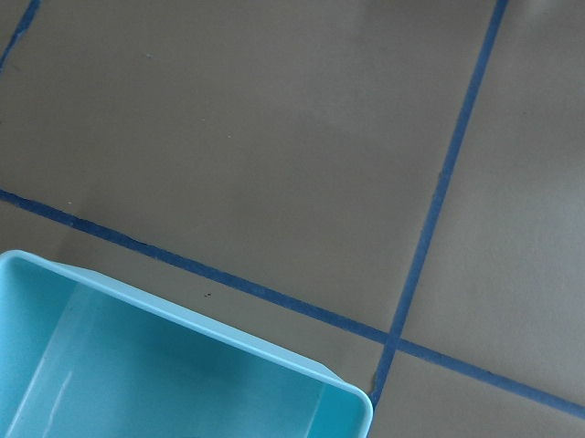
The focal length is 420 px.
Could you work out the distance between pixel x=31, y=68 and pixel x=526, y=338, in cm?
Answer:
50.5 cm
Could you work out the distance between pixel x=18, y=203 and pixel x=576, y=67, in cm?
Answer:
53.2 cm
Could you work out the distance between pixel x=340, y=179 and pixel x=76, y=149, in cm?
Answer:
23.6 cm
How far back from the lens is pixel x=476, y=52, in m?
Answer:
0.405 m
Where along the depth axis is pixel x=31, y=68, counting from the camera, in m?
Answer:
0.380 m
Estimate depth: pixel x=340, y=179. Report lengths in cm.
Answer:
38.2 cm
